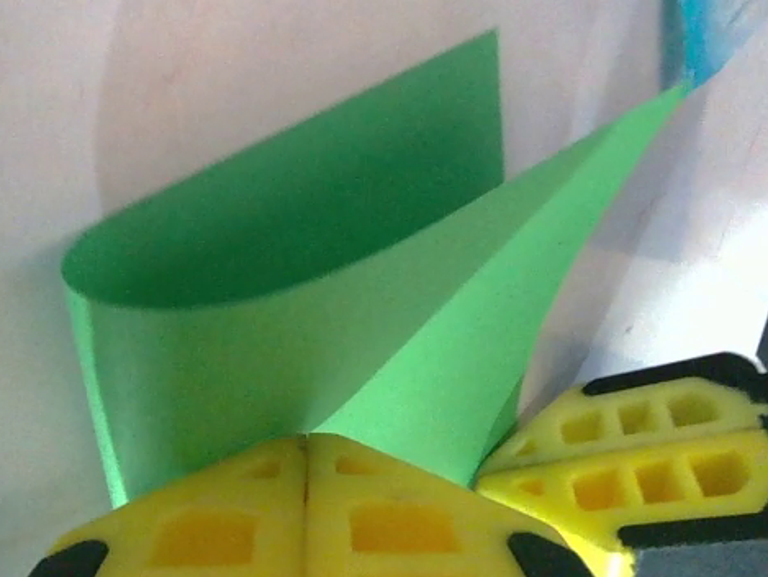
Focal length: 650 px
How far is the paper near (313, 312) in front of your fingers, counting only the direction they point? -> Projected onto the approach axis, the distance from the fingertips to the paper near (313, 312) comes to 1.5 cm.
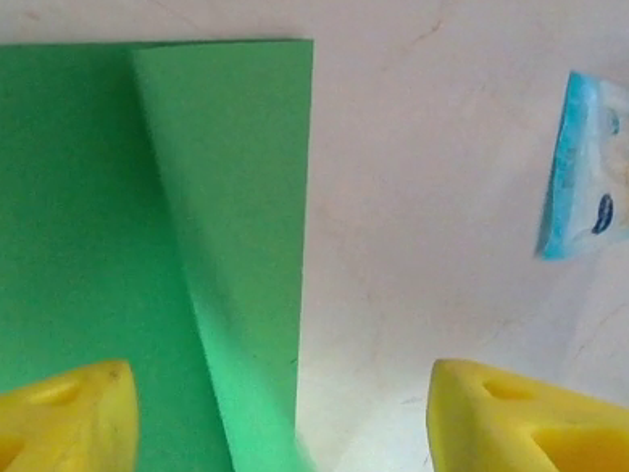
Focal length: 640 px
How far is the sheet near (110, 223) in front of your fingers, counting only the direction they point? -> Projected onto the approach axis, the distance from the fingertips to the sheet near (110, 223) comes to 5.7 cm.
